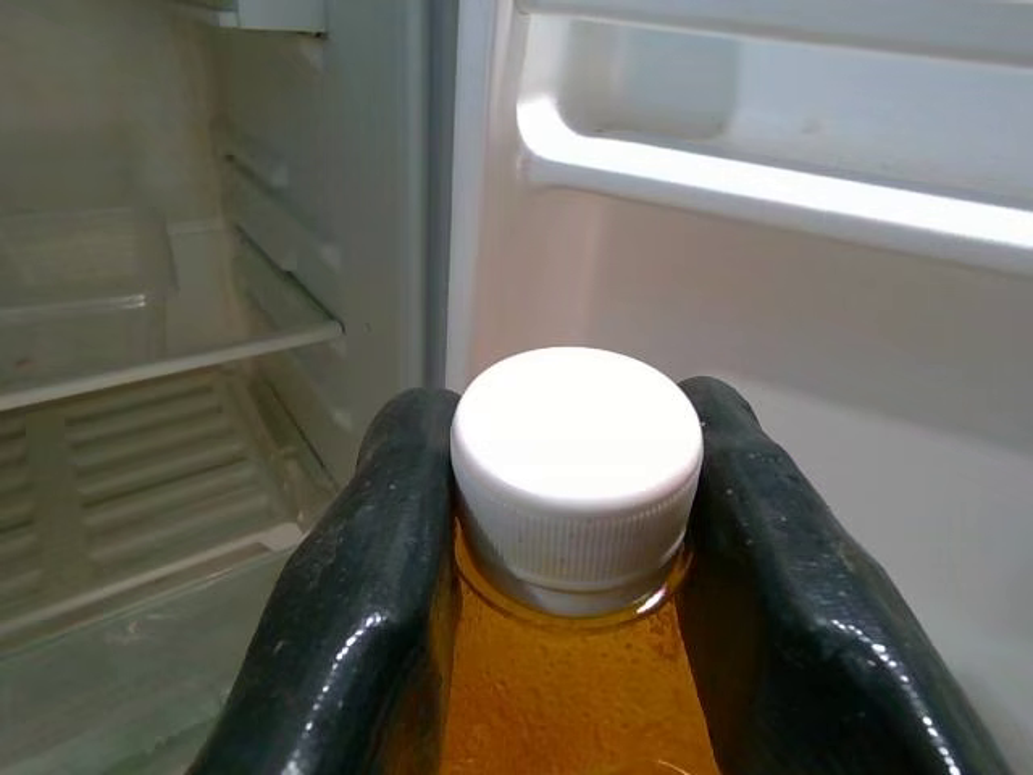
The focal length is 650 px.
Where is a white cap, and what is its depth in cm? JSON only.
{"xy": [577, 448], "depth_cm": 6.9}
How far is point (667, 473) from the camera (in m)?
0.07
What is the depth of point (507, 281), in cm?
22.4
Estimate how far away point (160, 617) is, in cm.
46.5
